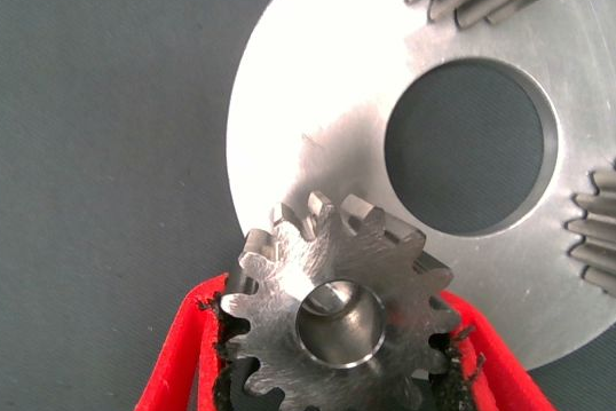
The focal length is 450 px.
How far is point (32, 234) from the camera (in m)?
0.132
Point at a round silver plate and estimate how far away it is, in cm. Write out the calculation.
Pixel: (338, 46)
Edge pixels: (230, 109), (612, 158)
Apparent span = √((612 − 230)² + (158 − 109)²) = 385 px
True span ≈ 11.3 cm
Distance from the camera = focal length × true span ÷ apparent span = 450 × 11.3 ÷ 385 = 13.2 cm
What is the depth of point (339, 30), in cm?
12.2
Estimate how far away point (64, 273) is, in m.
0.133
